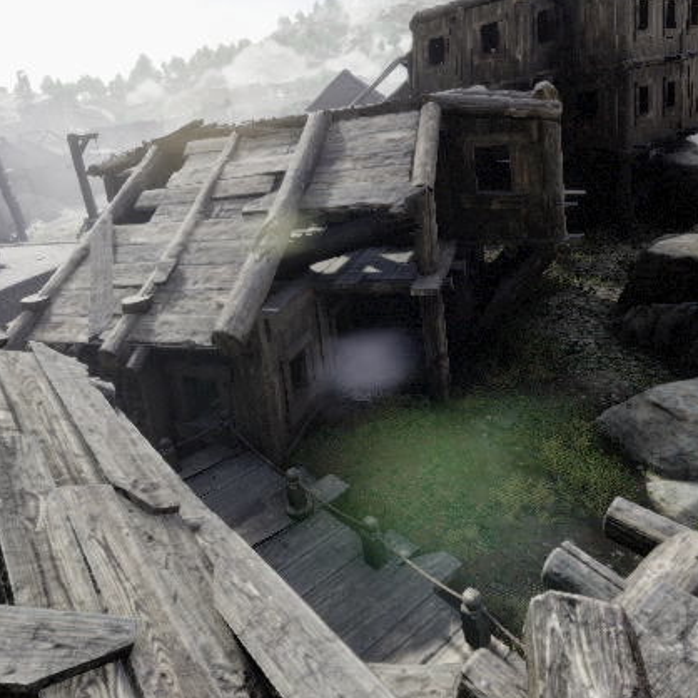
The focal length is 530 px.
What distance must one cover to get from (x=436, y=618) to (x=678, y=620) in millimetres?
3929

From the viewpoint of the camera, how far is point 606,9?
17.0 m

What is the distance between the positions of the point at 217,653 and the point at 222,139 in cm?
1153

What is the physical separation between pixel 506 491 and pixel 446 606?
2.45 meters

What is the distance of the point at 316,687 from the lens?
264 centimetres

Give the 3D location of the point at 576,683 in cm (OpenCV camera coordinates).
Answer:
(81, 119, 215)

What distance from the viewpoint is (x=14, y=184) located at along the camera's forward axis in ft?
162

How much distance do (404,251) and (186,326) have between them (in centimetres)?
526

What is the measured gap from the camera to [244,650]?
291 cm

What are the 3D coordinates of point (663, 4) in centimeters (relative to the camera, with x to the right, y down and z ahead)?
(1105, -1221, 1826)

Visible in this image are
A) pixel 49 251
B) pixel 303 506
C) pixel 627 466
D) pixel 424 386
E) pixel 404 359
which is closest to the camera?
pixel 303 506

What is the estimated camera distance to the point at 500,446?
9727 millimetres

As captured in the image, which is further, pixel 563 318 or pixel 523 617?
pixel 563 318

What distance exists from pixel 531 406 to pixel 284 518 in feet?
17.3

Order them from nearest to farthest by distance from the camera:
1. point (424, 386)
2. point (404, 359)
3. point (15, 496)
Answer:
point (15, 496) → point (424, 386) → point (404, 359)

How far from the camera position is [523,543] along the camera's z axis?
778cm

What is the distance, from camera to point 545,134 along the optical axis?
10258mm

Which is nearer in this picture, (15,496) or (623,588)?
(15,496)

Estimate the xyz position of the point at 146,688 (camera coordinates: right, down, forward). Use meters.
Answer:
(-0.90, 1.48, 2.49)

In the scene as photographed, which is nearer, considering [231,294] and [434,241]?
[231,294]

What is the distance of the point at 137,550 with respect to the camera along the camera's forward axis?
3.20m

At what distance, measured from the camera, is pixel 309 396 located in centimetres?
1079

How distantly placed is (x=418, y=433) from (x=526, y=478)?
6.83ft
